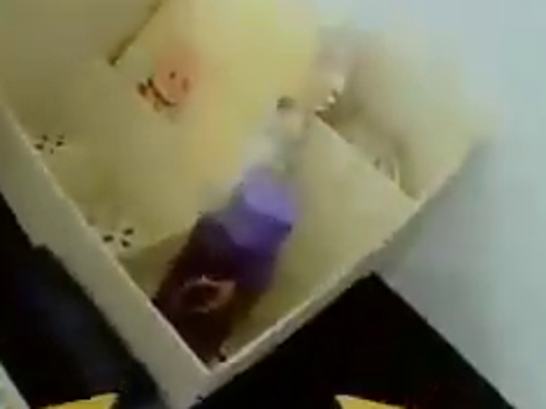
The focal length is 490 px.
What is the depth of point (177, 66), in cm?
29.7
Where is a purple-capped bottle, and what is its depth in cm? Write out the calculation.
Position in the image: (221, 270)
Opposite edges: (194, 229), (267, 286)
Size in the image = sqrt((267 - 194)**2 + (286 - 229)**2) = 93 px
Actual size ~ 3.7 cm
Distance = focal length * actual size / size in the image = 490 * 3.7 / 93 = 19.5 cm
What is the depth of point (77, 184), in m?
0.278
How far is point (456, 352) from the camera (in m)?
0.337
